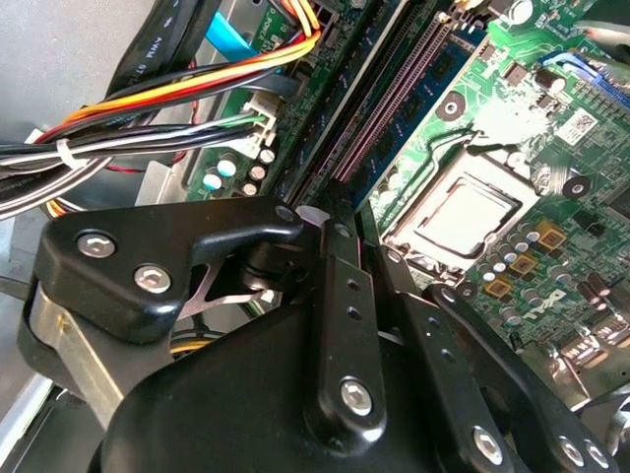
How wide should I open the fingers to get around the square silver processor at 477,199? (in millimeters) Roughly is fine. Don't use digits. Fifty-five millimetres
